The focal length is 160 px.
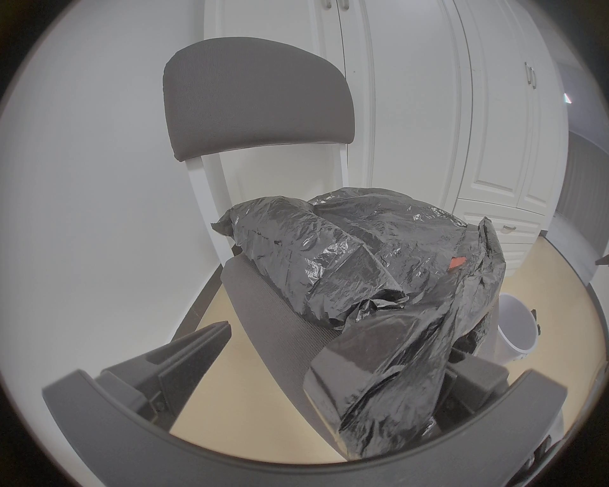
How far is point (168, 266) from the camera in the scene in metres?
0.501

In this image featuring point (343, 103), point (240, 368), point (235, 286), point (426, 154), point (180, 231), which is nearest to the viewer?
point (235, 286)

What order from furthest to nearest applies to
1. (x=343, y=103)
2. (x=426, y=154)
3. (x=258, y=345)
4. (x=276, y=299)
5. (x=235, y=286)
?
(x=426, y=154) > (x=343, y=103) > (x=235, y=286) > (x=276, y=299) > (x=258, y=345)

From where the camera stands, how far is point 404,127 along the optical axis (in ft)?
1.137

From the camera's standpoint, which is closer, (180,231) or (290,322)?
(290,322)

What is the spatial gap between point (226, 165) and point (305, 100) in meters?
0.345

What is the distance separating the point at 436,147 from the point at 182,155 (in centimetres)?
60.3

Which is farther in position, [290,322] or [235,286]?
[235,286]

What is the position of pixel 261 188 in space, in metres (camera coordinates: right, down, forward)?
(-0.140, -0.182, 0.510)

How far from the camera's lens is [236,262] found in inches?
10.19

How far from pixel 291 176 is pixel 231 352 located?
647 millimetres

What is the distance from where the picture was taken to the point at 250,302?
192 mm

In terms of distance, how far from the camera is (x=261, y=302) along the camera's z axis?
187 mm

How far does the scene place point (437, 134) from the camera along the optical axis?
0.332 meters

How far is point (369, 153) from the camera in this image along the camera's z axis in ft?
1.334

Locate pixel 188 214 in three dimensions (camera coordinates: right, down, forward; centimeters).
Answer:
(-48.6, -12.6, 59.7)

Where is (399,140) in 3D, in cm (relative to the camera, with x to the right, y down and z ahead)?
(26.6, -28.9, 37.0)

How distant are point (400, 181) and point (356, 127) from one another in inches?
8.03

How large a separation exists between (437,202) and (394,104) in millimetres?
337

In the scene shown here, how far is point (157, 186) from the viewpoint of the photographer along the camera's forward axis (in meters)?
0.436

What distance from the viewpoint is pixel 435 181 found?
16.24 inches

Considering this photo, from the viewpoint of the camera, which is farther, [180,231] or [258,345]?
[180,231]

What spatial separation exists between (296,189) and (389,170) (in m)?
0.289
